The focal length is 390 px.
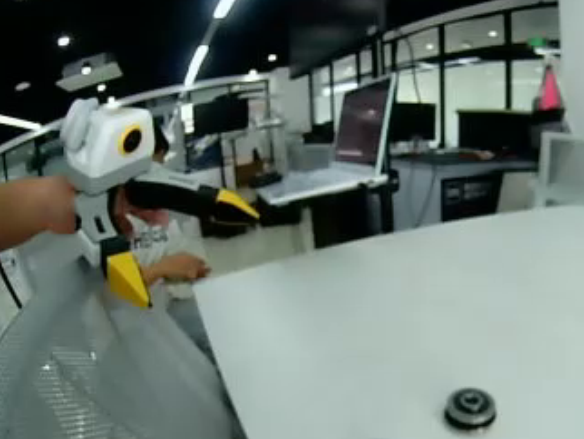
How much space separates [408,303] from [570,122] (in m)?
2.345

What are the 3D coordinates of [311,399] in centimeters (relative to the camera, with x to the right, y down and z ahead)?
(1.2, 15.6, 31.1)

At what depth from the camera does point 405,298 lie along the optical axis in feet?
1.534

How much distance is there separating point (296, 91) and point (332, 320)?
4685 millimetres

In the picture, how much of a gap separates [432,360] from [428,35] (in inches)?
169.66

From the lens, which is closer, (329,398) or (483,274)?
(329,398)

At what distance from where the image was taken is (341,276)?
1.824 feet

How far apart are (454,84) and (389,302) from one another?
3858mm

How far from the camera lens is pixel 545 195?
1.602 metres

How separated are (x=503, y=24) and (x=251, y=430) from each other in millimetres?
3932

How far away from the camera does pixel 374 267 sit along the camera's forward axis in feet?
1.892

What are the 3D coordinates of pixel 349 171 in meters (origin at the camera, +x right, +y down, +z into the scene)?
(0.125, -0.110, 0.867)

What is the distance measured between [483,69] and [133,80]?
13.466 ft

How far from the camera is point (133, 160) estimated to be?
326 mm

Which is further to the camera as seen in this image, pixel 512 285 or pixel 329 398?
pixel 512 285

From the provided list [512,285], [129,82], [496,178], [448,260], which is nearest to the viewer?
[512,285]

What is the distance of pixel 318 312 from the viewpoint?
46.2cm

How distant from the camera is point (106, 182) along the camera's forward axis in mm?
308

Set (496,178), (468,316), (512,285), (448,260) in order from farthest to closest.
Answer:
(496,178) > (448,260) > (512,285) > (468,316)

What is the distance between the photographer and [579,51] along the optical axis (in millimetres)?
1839

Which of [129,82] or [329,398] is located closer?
[329,398]

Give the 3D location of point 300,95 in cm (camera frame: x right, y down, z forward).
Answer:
(2.4, -159.7, 479.2)

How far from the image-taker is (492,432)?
0.231 meters
